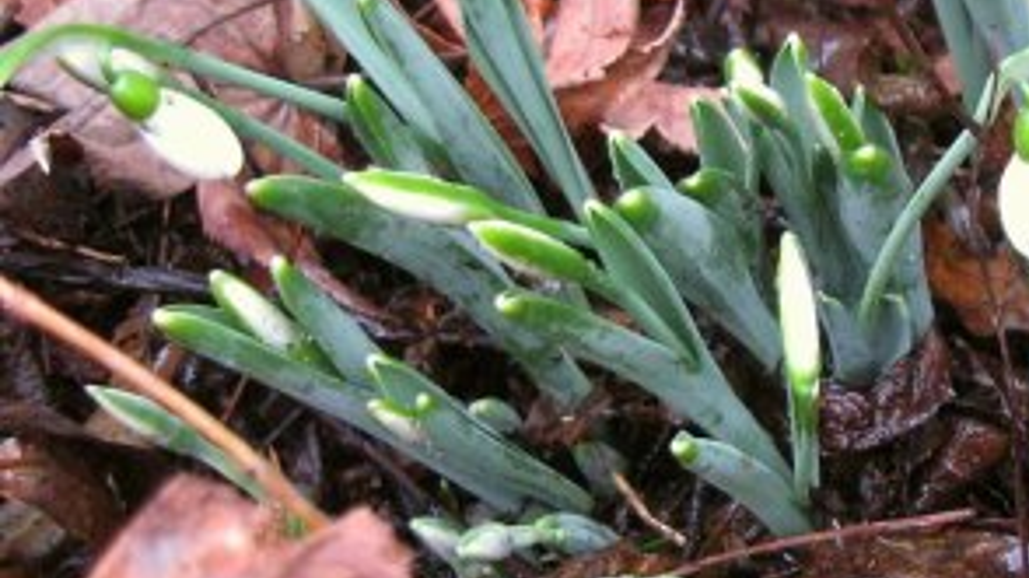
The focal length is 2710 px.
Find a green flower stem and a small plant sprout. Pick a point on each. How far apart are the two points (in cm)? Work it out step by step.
Green flower stem: at (908, 225), depth ~ 43.7 cm
Small plant sprout: at (799, 359), depth ~ 42.5 cm
Offset in the image plane ~ 2.7 cm
Depth offset = 43.7 - 42.5 = 1.2 cm
Total distance = sqrt(offset in the image plane**2 + depth offset**2) = sqrt(2.7**2 + 1.2**2) = 3.0 cm
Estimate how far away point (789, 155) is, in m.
0.46
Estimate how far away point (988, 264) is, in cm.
50.9
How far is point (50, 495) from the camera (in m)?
0.49
